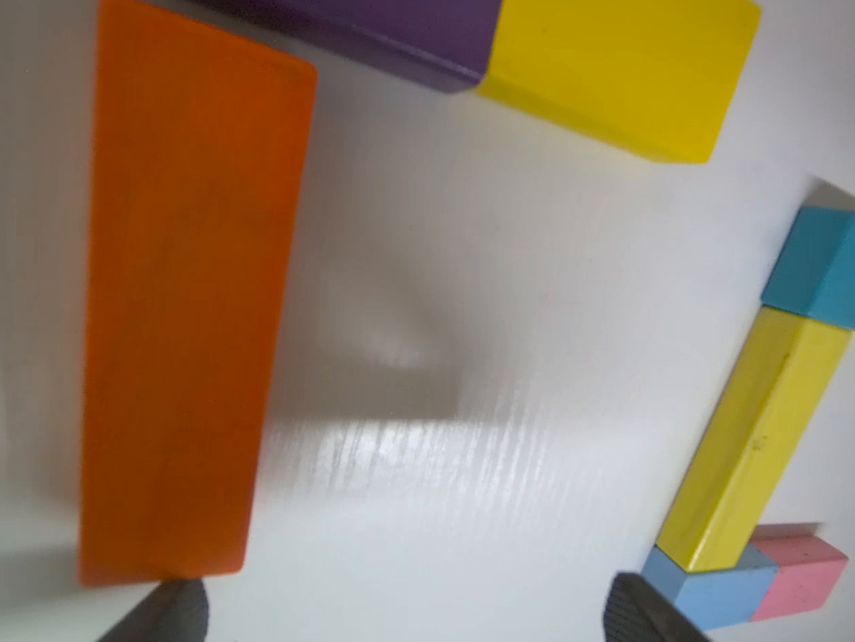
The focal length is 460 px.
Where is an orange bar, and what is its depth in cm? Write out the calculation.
Position in the image: (186, 284)
Endpoints: (184, 579), (208, 26)
Size in the image = √((208 − 184)² + (579 − 26)²) = 554 px
Real size ≈ 8.9 cm
Depth = focal length × real size ÷ size in the image = 460 × 8.9 ÷ 554 = 7.4 cm
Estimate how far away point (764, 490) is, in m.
0.161
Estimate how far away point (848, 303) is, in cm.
14.0
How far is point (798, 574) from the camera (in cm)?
19.3
